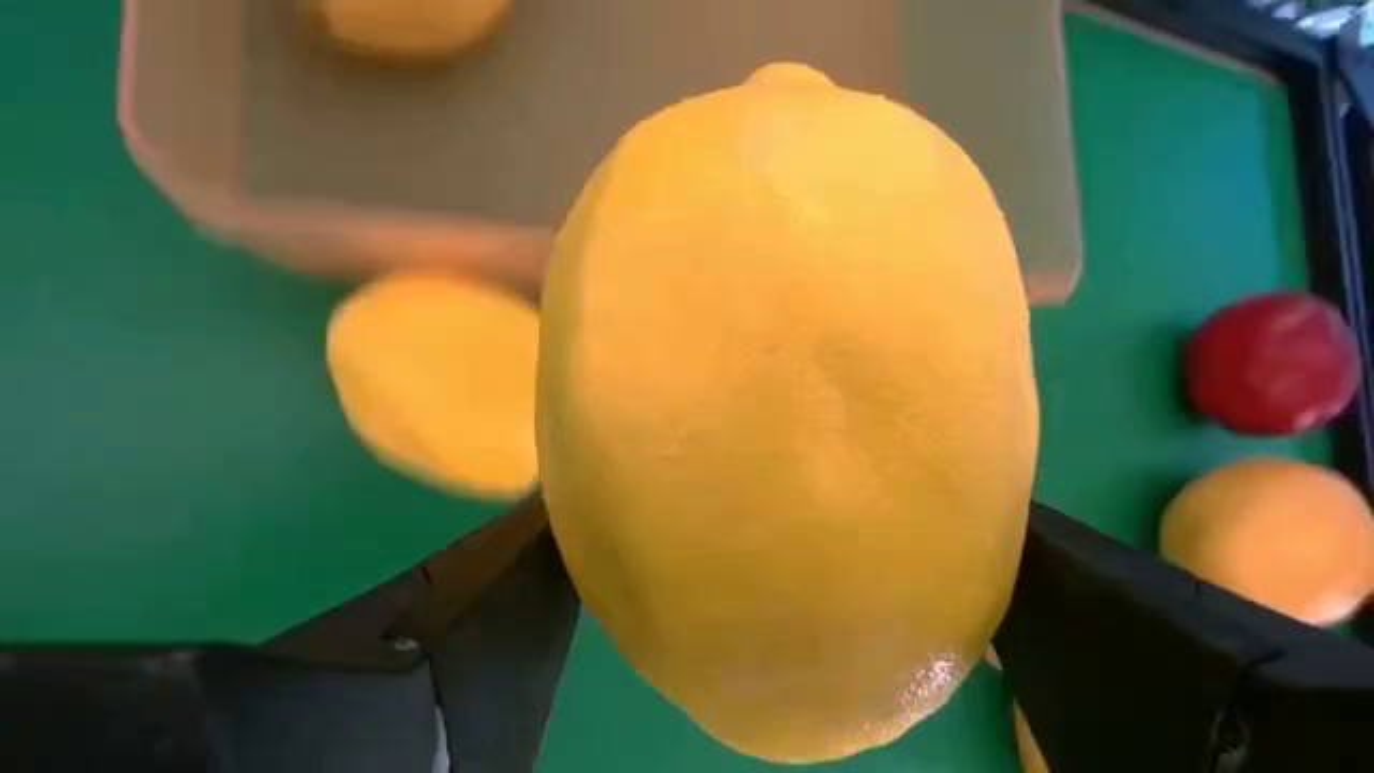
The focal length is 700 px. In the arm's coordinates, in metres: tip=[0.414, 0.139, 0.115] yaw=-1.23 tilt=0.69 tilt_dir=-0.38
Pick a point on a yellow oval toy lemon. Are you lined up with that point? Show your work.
Yellow oval toy lemon: at (793, 409)
Going straight down, the gripper lands at: (757, 514)
Offset right in the picture ≈ -0.018 m (measured in the arm's xy plane; from this camera angle, the point appears right of the landing spot)
Offset up in the picture ≈ 0.012 m
Picture right, in the arm's axes = (cos(yaw), sin(yaw)) = (cos(-1.23), sin(-1.23)) = (0.334, -0.942)
Picture up, in the arm's axes = (-sin(yaw), cos(yaw)) = (0.942, 0.334)
Move = offset right × picture right + offset up × picture up = -0.018 × (0.334, -0.942) + 0.012 × (0.942, 0.334) = (0.005, 0.021) m
Goal = tip + move = (0.414, 0.139) + (0.005, 0.021) = (0.419, 0.160) m
Length of the move = √(0.005² + 0.021²) = 0.022 m
Lined up (within 0.02 m)? 0.022 ≥ 0.02, so no
